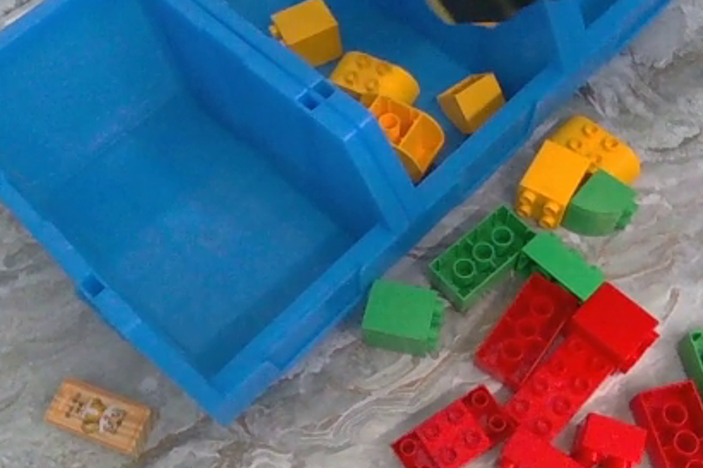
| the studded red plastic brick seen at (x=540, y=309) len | 67 mm. |
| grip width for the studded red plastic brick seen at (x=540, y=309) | 32 mm. |
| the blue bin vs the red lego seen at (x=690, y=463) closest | The red lego. |
